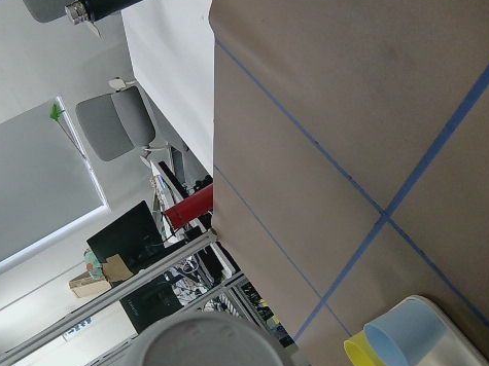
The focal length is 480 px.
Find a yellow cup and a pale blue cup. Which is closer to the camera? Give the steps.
Yellow cup: at (360, 354), depth ≈ 73.3 cm
Pale blue cup: at (409, 330), depth ≈ 59.9 cm
Compare the depths: 59.9 < 73.3
Closer to the camera: pale blue cup
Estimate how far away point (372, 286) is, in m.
0.758
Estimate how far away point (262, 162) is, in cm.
89.5
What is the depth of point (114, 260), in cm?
225.5
